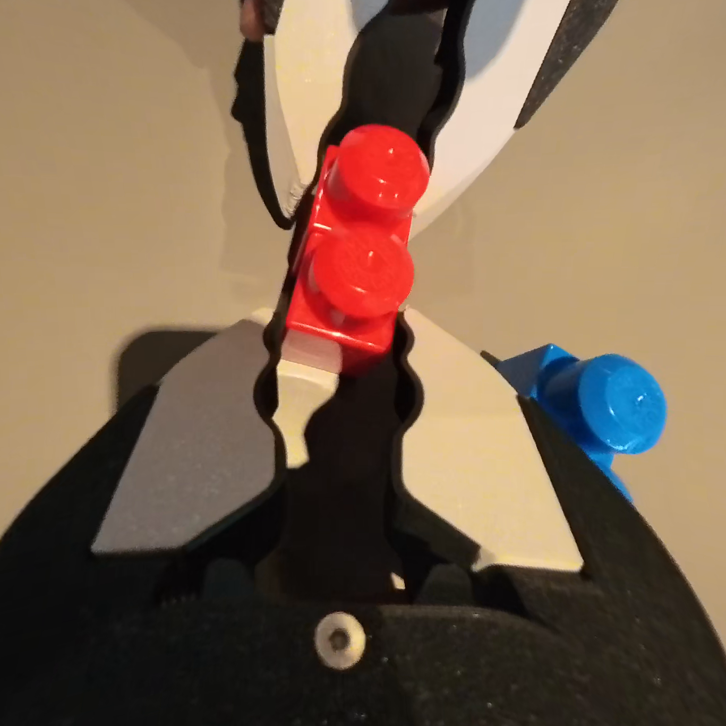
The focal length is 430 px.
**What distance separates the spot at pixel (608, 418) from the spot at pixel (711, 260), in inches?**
6.5 inches.

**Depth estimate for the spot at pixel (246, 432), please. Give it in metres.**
0.080 metres.

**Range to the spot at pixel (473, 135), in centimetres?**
13.5 centimetres.

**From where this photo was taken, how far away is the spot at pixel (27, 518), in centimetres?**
6.3 centimetres.

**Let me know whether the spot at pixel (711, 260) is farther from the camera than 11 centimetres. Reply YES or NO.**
YES.

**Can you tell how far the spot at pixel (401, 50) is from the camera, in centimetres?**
20.0 centimetres.

